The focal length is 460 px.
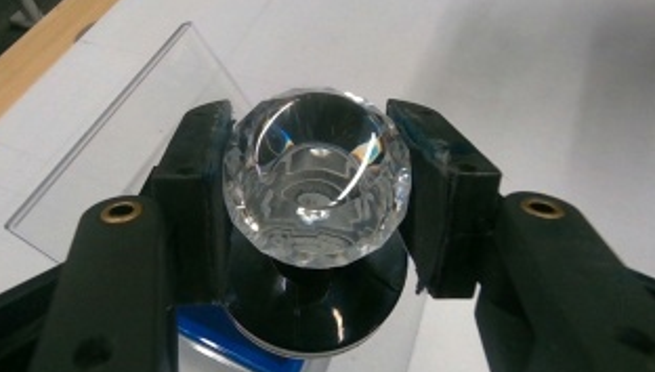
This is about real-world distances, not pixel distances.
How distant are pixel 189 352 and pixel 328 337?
0.154 m

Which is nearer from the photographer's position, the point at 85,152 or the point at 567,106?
the point at 85,152

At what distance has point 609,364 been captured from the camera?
53 millimetres

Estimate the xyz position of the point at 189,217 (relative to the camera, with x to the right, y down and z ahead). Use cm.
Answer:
(-2.4, 0.6, 7.9)

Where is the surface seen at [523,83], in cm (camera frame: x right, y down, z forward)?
(13.2, -7.0, 31.8)

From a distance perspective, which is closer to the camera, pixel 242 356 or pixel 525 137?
pixel 242 356

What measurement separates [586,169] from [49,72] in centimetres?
40.8

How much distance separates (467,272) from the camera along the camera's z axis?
8.8cm

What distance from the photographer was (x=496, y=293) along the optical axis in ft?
0.264

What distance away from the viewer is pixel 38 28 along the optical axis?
435mm

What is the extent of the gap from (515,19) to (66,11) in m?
0.429

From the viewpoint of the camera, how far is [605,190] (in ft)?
0.880

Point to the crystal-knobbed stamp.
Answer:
(318, 192)

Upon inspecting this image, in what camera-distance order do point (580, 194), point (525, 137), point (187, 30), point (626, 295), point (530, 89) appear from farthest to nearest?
1. point (530, 89)
2. point (525, 137)
3. point (580, 194)
4. point (187, 30)
5. point (626, 295)

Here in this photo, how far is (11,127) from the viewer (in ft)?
1.097

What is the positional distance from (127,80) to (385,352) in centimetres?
28.2

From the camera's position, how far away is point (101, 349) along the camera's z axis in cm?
5.3

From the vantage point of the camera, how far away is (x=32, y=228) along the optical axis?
181mm
